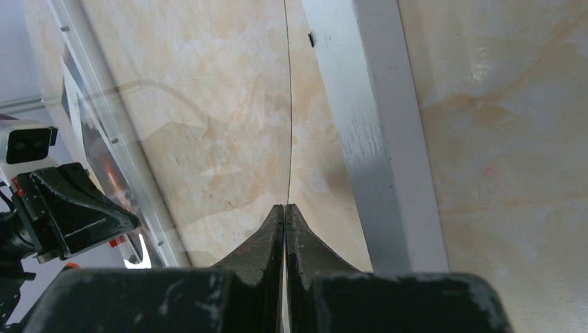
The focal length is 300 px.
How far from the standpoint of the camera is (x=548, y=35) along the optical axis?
0.249ft

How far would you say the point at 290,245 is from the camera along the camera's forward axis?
0.311 feet

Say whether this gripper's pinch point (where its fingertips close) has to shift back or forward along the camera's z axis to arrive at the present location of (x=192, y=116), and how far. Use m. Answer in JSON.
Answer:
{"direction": "forward", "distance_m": 0.082}

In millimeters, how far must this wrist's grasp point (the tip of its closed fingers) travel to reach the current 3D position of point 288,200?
34

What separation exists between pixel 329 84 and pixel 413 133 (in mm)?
36

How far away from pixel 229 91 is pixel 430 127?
0.401 ft

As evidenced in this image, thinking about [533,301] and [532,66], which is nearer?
[532,66]

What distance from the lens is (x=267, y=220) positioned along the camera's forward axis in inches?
4.68

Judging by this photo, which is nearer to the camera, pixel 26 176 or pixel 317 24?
pixel 317 24

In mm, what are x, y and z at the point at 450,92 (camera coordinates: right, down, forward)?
(51, -25, 97)

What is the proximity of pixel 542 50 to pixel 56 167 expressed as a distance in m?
0.423

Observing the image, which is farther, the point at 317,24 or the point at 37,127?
the point at 37,127

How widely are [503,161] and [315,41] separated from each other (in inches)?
3.01

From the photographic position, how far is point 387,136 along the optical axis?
10.4cm

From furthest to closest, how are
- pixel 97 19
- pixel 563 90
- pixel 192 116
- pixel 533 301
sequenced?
pixel 97 19 → pixel 192 116 → pixel 533 301 → pixel 563 90

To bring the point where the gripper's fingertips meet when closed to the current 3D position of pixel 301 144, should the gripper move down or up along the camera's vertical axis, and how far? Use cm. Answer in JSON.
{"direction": "up", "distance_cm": 3.3}

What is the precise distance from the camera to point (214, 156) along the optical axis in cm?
22.8

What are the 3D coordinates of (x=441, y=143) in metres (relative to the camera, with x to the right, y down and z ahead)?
(0.052, -0.009, 0.105)

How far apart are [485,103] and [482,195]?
0.032m

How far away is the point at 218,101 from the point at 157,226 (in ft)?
0.779

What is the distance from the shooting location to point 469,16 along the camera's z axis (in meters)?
0.086

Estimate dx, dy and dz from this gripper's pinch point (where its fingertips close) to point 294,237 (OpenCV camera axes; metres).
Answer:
(0.004, 0.002, -0.050)

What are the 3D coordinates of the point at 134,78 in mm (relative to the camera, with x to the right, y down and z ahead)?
(-153, -86, 285)

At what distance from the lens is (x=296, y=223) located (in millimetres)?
114

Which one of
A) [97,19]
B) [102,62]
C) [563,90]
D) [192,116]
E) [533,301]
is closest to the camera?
[563,90]

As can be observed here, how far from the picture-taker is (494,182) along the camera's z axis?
97mm

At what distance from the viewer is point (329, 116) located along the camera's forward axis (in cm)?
13.6
